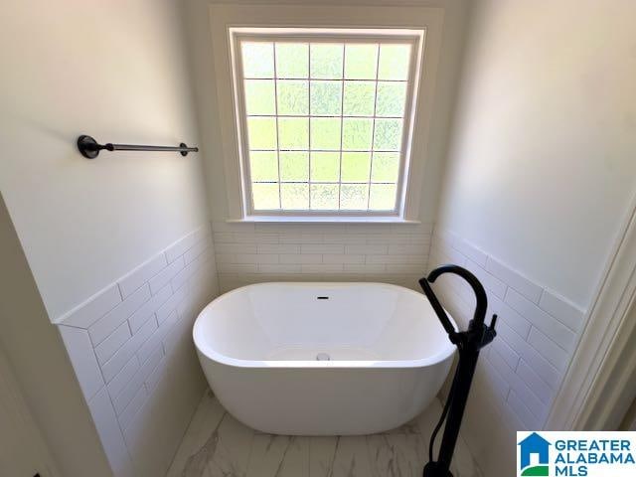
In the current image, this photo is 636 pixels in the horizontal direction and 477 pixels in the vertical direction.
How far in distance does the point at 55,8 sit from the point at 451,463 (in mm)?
2303

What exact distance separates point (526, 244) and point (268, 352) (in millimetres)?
1567

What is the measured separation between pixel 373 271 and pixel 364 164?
765 mm

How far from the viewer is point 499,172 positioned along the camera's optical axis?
1.14m

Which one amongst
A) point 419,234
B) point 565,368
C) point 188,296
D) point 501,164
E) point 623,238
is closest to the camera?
point 623,238

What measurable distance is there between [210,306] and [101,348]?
661mm

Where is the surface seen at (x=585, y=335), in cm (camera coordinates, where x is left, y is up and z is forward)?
(-81, -29, 77)

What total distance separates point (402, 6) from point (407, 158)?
0.78 metres

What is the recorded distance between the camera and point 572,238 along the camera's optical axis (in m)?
0.82

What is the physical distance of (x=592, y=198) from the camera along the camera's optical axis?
0.76 metres

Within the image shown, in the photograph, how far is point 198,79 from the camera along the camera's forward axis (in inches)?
57.2

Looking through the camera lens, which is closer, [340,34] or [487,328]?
[487,328]

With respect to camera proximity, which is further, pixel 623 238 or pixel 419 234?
pixel 419 234

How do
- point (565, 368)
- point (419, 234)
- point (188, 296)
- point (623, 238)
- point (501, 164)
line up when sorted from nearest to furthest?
point (623, 238), point (565, 368), point (501, 164), point (188, 296), point (419, 234)

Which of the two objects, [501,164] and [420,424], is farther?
[420,424]

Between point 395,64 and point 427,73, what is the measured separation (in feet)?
0.71

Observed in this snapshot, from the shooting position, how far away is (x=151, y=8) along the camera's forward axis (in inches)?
43.8

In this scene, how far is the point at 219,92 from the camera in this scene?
4.84 ft

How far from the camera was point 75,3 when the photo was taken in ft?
2.49

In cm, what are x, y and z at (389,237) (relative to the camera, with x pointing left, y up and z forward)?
(-50, 1, 179)

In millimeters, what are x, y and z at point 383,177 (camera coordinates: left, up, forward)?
(-448, 421, 1756)

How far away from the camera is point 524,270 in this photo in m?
1.01

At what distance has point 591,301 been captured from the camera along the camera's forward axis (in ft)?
2.49
